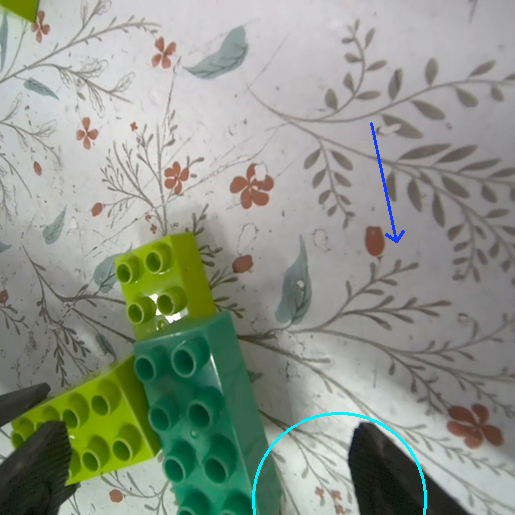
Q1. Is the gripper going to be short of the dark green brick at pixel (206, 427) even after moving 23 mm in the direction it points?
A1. no

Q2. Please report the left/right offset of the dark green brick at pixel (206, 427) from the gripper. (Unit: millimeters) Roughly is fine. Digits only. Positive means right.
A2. -2

